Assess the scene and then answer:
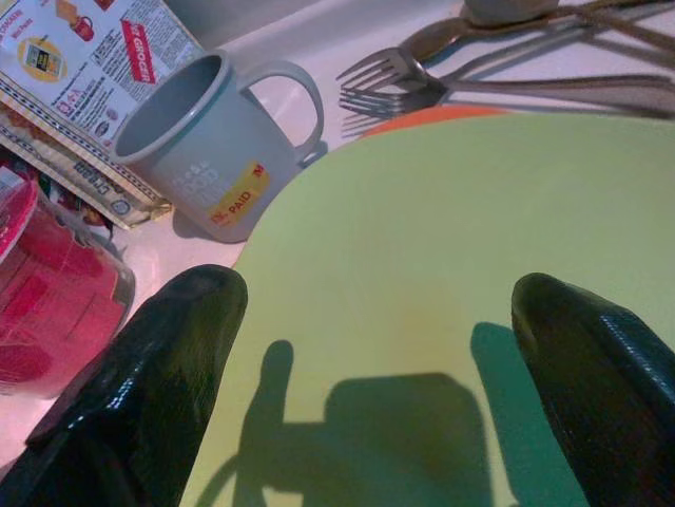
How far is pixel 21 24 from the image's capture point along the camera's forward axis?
9.97 inches

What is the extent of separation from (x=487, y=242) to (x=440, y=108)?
0.313ft

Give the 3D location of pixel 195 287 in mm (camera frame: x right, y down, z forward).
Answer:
(-29, 7, 83)

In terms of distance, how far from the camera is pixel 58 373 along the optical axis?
10.37 inches

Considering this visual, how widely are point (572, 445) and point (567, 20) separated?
0.215 m

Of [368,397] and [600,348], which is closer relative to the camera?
[600,348]

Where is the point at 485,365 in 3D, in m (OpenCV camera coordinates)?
(0.040, 0.031, 0.117)

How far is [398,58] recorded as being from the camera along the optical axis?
25.2cm

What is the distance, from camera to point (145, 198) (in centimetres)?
32.7

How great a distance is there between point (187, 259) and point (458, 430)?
22.9cm

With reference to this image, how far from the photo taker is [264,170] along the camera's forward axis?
23.0cm

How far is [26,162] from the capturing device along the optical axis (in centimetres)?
31.6

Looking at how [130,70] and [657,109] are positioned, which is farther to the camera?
[130,70]

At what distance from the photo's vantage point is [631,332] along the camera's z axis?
0.067m

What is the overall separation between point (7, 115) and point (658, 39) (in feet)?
1.211

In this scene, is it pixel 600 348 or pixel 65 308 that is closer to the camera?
pixel 600 348

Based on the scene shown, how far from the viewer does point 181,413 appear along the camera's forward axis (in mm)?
69

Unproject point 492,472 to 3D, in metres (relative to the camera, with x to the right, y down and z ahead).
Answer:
(0.036, 0.053, 0.101)

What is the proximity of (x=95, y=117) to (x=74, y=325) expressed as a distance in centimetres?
13.7

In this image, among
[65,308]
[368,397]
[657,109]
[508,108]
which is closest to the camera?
[368,397]

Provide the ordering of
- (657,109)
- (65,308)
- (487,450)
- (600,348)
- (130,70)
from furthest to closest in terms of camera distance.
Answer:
(130,70), (65,308), (657,109), (487,450), (600,348)

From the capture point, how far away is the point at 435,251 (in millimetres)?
150

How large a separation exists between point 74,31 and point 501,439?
33.4 centimetres
